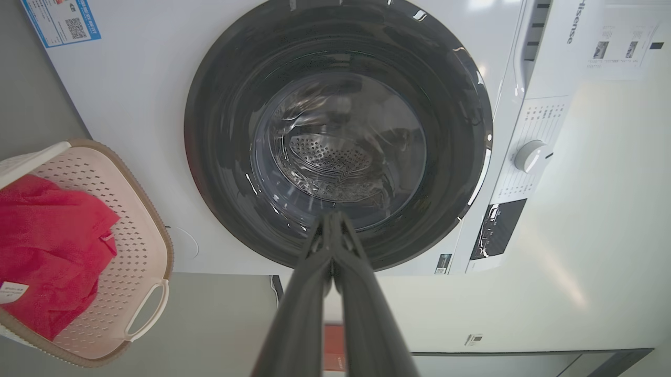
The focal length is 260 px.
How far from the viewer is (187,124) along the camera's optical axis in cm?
38.8

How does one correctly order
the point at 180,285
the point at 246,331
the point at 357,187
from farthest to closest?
the point at 246,331, the point at 180,285, the point at 357,187

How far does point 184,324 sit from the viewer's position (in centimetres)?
71.6

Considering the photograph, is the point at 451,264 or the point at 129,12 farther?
the point at 451,264

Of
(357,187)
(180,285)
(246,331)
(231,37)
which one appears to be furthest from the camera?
(246,331)

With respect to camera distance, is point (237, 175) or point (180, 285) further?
point (180, 285)

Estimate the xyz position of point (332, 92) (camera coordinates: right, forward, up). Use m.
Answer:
(-0.001, 0.393, 0.137)

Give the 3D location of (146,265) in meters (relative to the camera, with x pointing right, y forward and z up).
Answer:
(-0.347, 0.463, -0.159)

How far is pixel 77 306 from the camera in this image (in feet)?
1.26

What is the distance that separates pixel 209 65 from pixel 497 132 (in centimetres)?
44.0

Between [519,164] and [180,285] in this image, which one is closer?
[519,164]

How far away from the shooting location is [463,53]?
0.32 m

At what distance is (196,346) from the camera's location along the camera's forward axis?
77.4 centimetres

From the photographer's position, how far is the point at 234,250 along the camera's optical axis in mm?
570

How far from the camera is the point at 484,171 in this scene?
0.40 metres

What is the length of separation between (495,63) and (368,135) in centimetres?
20.7

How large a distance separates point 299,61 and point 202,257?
0.50m

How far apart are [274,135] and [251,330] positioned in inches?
41.41

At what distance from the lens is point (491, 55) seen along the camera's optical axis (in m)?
0.34

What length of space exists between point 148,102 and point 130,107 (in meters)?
0.04

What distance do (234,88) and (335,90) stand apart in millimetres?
149

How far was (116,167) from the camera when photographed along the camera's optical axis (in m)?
0.38

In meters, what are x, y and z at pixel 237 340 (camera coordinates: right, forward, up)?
(-0.390, 1.021, -0.654)
